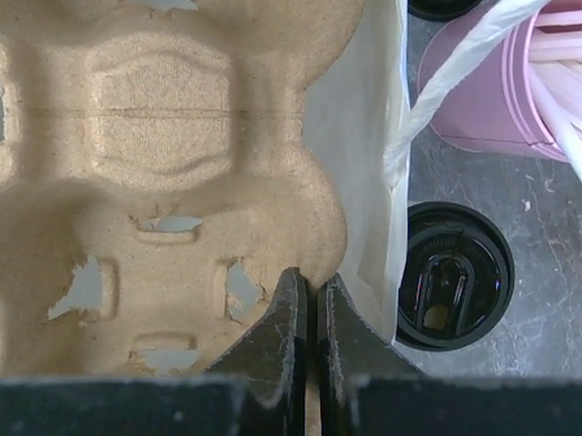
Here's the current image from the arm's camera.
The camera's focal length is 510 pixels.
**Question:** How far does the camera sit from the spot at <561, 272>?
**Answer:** 0.418 m

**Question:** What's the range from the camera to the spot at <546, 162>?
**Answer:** 0.399 m

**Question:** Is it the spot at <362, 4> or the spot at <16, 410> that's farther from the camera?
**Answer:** the spot at <362, 4>

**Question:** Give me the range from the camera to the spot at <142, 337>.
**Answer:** 0.171 m

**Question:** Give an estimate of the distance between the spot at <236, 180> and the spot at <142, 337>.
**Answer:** 0.067 m

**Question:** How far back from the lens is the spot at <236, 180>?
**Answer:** 0.142 m

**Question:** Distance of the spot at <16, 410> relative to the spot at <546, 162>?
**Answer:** 0.433 m

